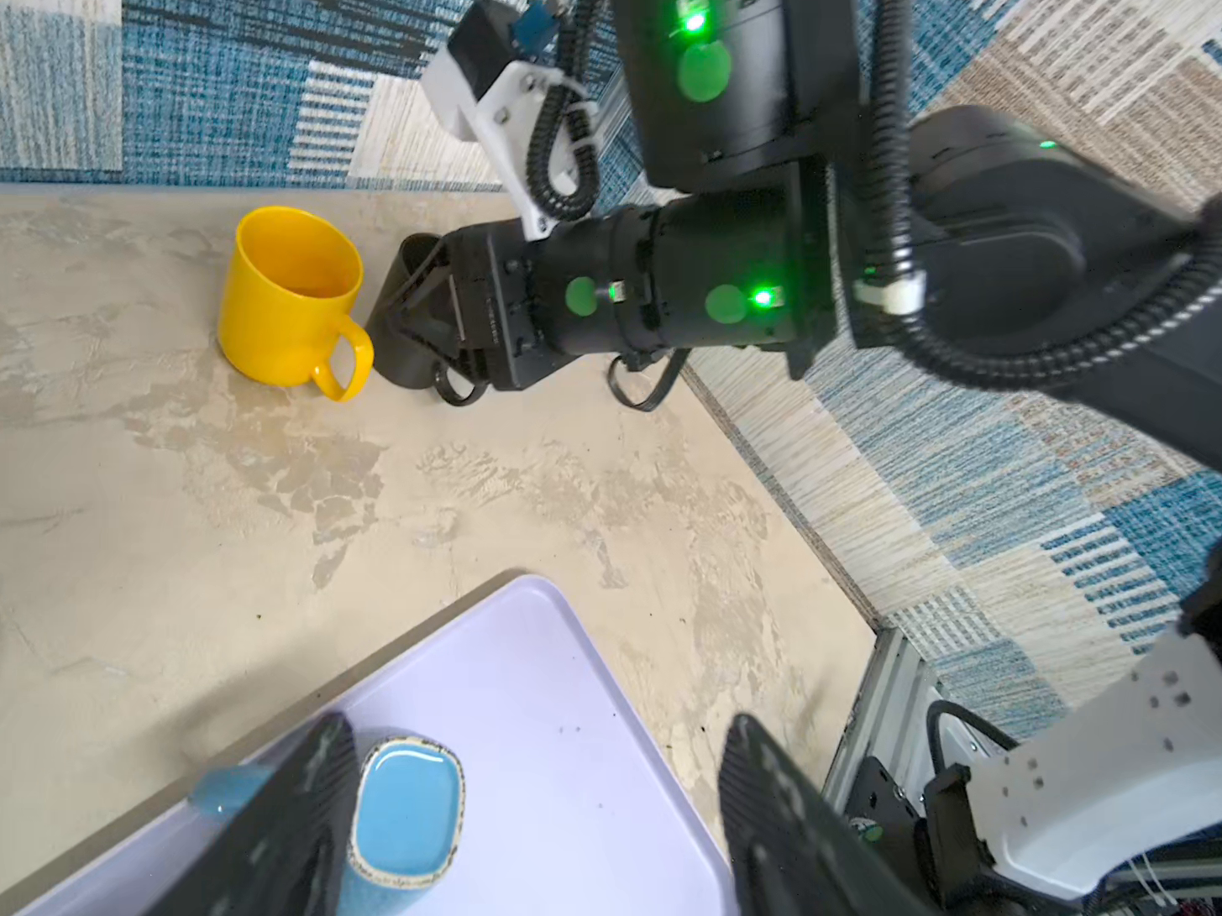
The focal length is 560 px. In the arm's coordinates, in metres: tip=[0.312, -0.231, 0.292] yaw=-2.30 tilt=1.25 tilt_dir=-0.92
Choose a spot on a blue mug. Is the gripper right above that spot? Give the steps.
Blue mug: at (406, 808)
Going straight down, the gripper lands at: (266, 886)
Error right in the image ≈ 0.032 m
Error up in the image ≈ 0.019 m
Image right, in the arm's axes = (cos(yaw), sin(yaw)) = (cos(-2.30), sin(-2.30)) = (-0.666, -0.746)
Image up, in the arm's axes = (-sin(yaw), cos(yaw)) = (0.746, -0.666)
Move = error right * image right + error up * image up = 0.032 * (-0.666, -0.746) + 0.019 * (0.746, -0.666) = (-0.007, -0.037) m
Target = tip + move = (0.312, -0.231) + (-0.007, -0.037) = (0.305, -0.268) m
Distance to move = sqrt((-0.007)^2 + (-0.037)^2) = 0.038 m
Lined up (within 0.02 m)? 0.038 >= 0.02, so no
